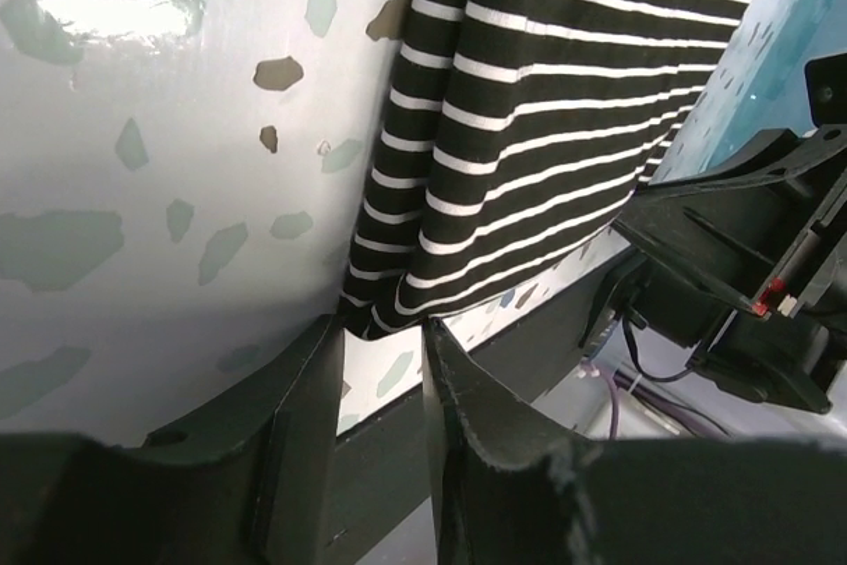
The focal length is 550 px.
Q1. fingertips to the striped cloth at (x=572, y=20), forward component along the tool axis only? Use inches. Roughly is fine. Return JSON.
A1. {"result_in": 2}

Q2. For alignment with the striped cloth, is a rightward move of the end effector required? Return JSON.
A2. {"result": true}

